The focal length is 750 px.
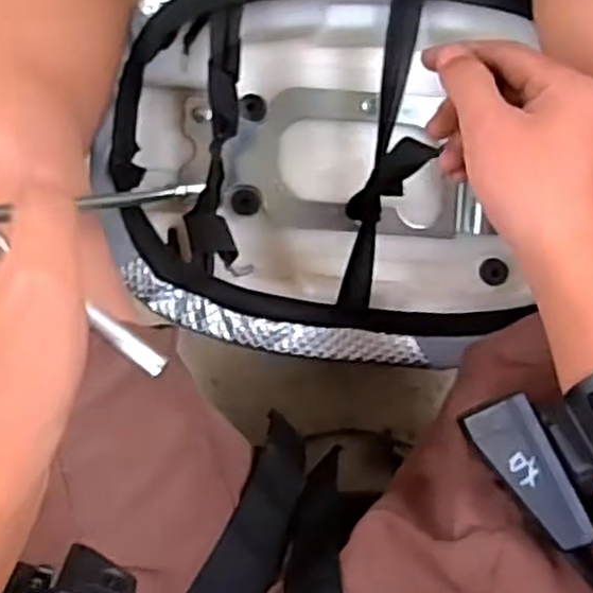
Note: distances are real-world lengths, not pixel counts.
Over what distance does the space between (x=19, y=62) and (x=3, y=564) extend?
0.283 meters

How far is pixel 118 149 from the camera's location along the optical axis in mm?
491

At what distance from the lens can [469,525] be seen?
35.8 centimetres

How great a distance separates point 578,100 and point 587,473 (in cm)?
16.5

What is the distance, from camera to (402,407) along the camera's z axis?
658 millimetres

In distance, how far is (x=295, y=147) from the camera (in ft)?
1.761

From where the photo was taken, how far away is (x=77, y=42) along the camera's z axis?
442 millimetres

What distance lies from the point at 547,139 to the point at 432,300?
0.210m

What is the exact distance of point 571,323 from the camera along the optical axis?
33.2 cm

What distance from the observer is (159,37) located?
0.486 m

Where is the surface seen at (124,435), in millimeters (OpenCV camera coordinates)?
(-88, 69, 381)

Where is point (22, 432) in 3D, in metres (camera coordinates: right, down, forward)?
(-0.088, 0.043, 0.238)

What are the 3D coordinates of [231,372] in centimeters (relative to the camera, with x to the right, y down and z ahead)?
(-5.8, 6.4, 65.3)

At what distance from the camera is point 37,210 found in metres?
0.249

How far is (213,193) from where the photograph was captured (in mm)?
497
